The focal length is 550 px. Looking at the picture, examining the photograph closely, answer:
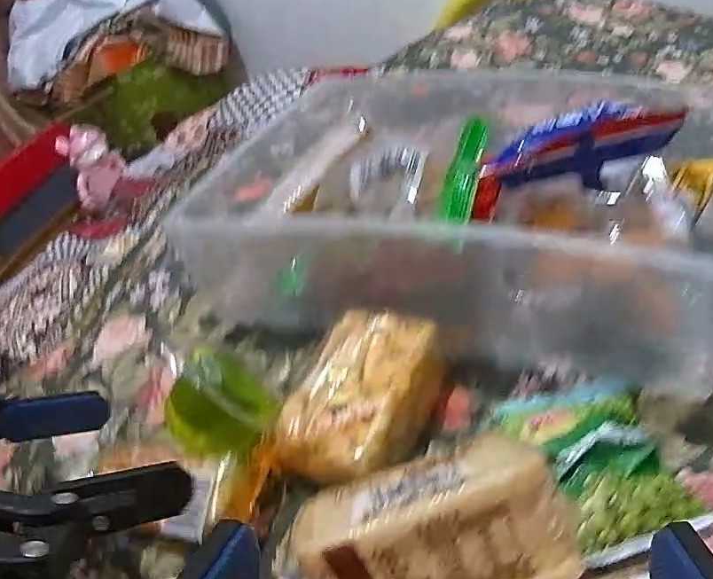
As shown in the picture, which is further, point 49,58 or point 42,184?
point 49,58

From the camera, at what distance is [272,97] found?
109.6 centimetres

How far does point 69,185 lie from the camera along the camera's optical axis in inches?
44.25

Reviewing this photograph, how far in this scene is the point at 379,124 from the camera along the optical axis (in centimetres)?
34.2

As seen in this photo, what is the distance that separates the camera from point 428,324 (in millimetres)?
218

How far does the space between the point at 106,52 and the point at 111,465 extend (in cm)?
156.2

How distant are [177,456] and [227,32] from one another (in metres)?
1.75

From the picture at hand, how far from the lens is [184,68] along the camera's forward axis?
1.60 metres

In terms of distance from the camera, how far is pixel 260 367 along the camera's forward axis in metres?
0.27

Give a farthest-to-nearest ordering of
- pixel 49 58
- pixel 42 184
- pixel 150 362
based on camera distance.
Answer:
pixel 49 58, pixel 42 184, pixel 150 362

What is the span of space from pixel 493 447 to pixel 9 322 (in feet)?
3.01

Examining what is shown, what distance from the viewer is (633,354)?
18.3cm

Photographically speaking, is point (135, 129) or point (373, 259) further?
point (135, 129)

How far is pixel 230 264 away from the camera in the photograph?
0.842 ft

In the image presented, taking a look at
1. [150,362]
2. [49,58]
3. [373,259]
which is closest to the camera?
[373,259]

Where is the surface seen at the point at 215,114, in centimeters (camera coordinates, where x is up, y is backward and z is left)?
(40.1, -117.8, 32.5)

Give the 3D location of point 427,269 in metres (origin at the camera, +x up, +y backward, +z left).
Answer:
(0.007, -0.203, -0.026)

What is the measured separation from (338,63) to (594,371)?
1.70m

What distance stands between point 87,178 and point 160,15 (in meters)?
0.72

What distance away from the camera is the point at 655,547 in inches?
3.48

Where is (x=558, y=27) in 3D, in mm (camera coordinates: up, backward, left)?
(348, -615, -238)

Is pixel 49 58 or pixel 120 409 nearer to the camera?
pixel 120 409

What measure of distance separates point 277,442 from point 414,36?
160.4 cm
